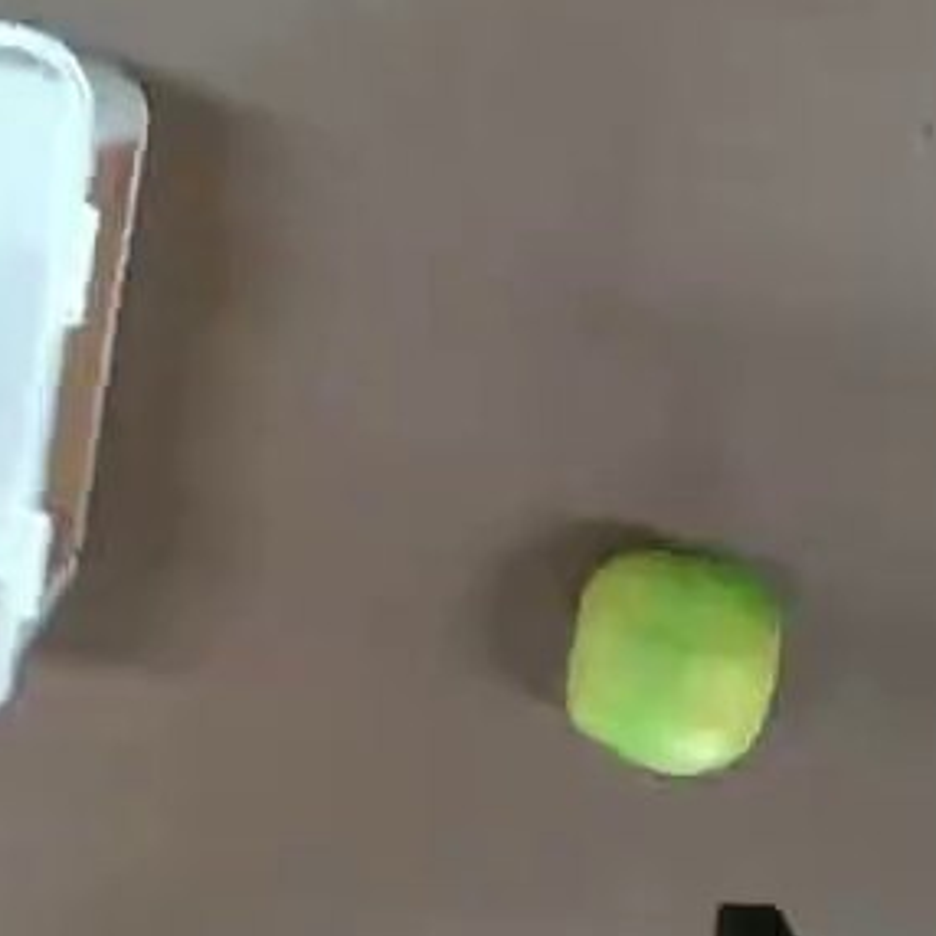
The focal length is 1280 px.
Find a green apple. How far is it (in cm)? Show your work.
Pixel: (672, 656)
Endpoints: (654, 771), (694, 552)
Span in the image = sqrt((694 - 654)^2 + (771 - 552)^2) = 223 px
Real span ≈ 8.0 cm
Distance = focal length * real span / span in the image = 1280 * 8.0 / 223 = 45.9 cm
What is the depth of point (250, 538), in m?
0.503
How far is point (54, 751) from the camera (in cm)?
53.5
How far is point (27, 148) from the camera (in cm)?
45.9
